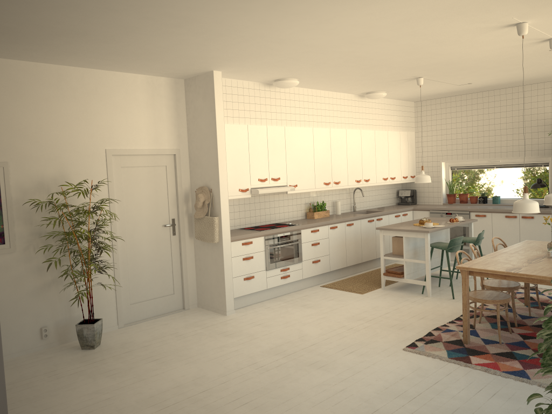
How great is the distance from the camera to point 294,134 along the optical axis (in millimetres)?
6885

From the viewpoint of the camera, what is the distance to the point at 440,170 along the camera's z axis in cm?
889

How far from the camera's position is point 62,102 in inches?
195

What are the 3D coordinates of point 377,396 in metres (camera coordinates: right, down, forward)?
(0.75, 1.43, 3.55)

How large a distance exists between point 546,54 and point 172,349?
17.3 feet

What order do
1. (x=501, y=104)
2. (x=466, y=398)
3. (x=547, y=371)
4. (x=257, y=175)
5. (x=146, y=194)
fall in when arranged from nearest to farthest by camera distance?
(x=547, y=371) → (x=466, y=398) → (x=146, y=194) → (x=257, y=175) → (x=501, y=104)

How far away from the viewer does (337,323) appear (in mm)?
5252

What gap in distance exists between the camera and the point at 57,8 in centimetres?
332

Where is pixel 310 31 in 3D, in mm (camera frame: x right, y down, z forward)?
(303, -1497, 4163)

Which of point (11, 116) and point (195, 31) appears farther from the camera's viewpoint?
point (11, 116)

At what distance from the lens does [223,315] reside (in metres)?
5.75

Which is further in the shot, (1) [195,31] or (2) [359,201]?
(2) [359,201]

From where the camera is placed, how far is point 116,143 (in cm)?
538

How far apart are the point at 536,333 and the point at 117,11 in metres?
4.68

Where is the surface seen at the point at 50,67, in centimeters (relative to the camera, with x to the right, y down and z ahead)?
(-230, -139, 488)

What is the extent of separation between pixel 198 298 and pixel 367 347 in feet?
8.14

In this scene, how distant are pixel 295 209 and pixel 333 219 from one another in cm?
61

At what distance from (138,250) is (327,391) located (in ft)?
9.67

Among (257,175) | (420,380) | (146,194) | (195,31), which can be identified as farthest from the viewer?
(257,175)

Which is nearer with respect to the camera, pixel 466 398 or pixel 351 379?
pixel 466 398

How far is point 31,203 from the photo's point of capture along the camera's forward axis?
4.77 m

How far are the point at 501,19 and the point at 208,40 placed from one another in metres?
2.54

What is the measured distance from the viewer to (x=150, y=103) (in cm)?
566
